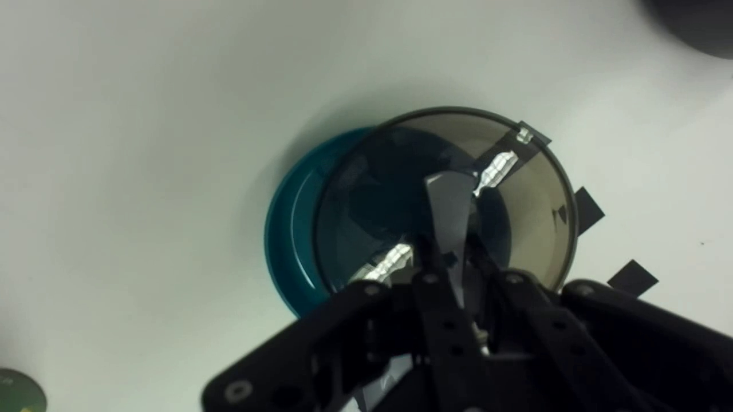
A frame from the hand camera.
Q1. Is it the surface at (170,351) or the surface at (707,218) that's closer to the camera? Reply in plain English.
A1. The surface at (707,218) is closest.

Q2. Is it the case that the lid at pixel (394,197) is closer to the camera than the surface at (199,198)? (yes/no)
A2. Yes.

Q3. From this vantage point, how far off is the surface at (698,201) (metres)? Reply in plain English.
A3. Around 0.211m.

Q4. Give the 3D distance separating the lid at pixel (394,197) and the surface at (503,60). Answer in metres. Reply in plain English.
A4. Roughly 0.081m.

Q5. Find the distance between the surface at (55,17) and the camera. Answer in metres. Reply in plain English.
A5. Maybe 0.192m.

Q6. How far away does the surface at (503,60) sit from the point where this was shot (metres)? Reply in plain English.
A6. Approximately 0.193m.

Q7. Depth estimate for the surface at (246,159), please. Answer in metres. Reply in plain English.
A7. 0.210m or so.

